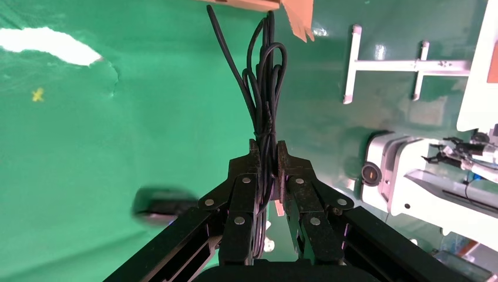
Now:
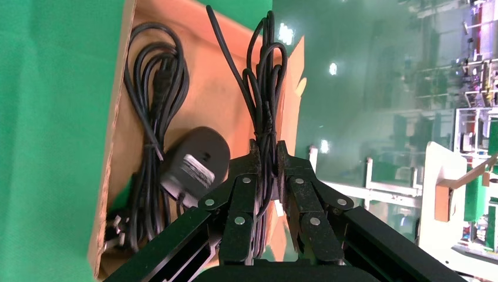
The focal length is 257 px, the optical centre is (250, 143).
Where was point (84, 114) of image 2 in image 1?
out of view
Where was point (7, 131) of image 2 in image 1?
out of view
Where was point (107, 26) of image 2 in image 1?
out of view
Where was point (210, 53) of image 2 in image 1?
out of view
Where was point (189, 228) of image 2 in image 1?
on the gripper
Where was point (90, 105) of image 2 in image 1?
out of view
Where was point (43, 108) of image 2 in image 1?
out of view
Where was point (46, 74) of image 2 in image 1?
out of view
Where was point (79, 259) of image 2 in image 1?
out of view
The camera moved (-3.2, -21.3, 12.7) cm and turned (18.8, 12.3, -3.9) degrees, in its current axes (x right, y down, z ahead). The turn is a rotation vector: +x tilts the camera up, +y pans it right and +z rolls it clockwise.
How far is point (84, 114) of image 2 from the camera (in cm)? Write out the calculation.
Match in image 1: out of view, so can't triangulate
Depth by eye ≈ 23.1 cm
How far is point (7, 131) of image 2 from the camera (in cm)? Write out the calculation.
Match in image 1: out of view, so can't triangulate
Depth by eye ≈ 19.5 cm
